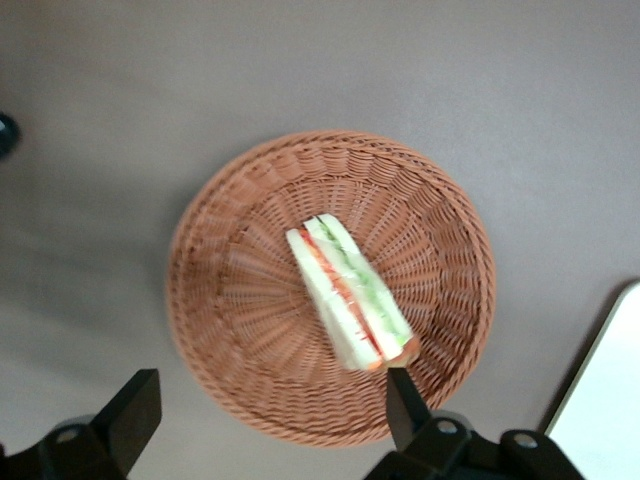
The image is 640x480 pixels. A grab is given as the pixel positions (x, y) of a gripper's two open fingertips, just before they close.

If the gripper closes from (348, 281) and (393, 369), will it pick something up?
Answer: No

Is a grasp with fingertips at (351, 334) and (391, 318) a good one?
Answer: No

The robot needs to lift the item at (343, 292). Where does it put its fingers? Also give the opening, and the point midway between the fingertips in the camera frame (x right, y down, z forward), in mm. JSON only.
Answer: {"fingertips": [[316, 338], [423, 303]], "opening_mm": 87, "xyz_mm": [36, 58, 298]}

